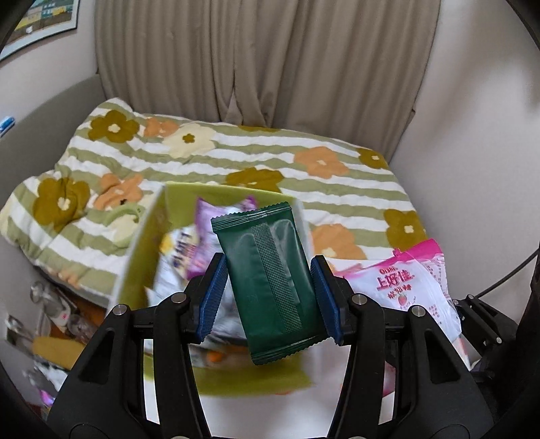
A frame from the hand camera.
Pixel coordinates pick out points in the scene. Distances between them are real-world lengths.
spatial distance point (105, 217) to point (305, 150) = 1020mm.
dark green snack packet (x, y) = (270, 280)
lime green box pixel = (145, 243)
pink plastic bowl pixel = Not found.
